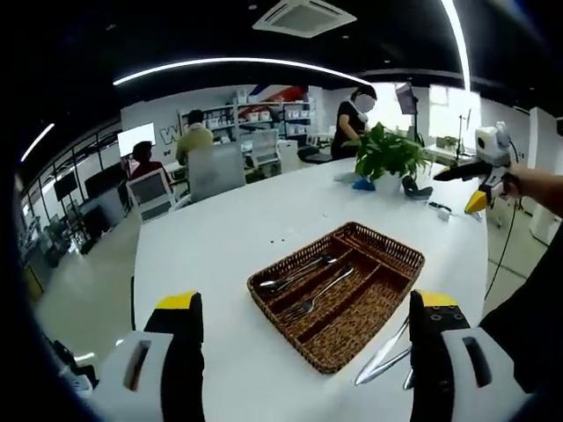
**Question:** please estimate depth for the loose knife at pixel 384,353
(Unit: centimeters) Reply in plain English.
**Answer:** The loose knife at pixel 384,353 is at a depth of 23.1 cm.

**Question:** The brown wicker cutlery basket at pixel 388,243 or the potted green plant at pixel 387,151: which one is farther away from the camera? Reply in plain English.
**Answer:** Of the brown wicker cutlery basket at pixel 388,243 and the potted green plant at pixel 387,151, the more distant from the viewpoint is the potted green plant.

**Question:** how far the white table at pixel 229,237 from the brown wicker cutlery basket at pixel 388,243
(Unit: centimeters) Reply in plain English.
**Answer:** Measured in 3D, the distance from the white table at pixel 229,237 to the brown wicker cutlery basket at pixel 388,243 is 49.6 cm.

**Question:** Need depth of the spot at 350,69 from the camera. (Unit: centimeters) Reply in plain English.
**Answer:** In this image, the depth of the spot at 350,69 is roughly 401.4 cm.

